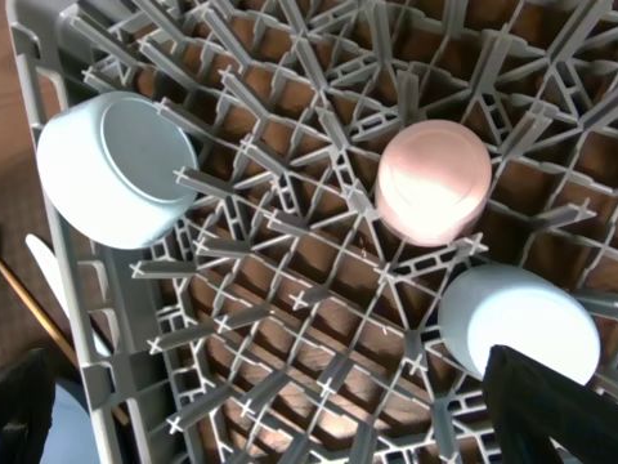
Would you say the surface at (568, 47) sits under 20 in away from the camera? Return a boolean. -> true
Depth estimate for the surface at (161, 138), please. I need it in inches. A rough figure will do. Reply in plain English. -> Relative to the camera, the surface at (161, 138) sits at a depth of 12 in.
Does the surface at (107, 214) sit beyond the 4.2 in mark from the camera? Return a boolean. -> true
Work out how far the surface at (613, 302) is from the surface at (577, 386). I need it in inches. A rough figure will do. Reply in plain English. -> distance from the surface at (613, 302) to the surface at (577, 386) is roughly 7 in
